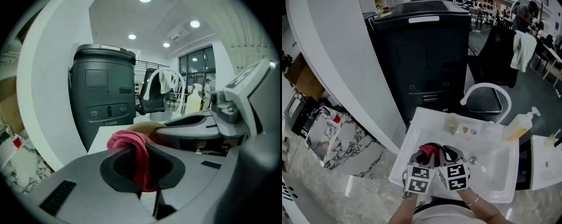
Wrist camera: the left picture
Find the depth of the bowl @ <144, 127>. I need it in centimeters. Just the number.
12.7
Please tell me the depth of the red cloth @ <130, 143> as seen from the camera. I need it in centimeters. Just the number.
9.0
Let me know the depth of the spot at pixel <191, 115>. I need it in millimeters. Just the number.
112
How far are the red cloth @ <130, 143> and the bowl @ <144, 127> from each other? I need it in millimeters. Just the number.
45
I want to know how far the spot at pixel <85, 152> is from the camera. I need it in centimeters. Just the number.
40.0
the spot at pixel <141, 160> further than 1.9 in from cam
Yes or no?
Yes
